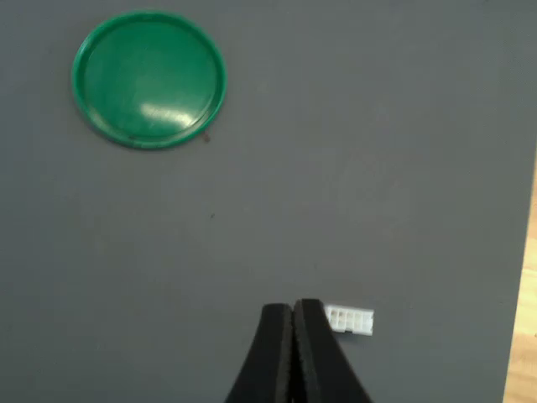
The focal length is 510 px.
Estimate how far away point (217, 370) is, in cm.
27.8
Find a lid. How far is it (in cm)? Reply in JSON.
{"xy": [149, 77], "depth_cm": 30.5}
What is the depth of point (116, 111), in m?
0.298
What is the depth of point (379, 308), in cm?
29.6
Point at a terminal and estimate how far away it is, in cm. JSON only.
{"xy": [348, 319], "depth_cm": 28.9}
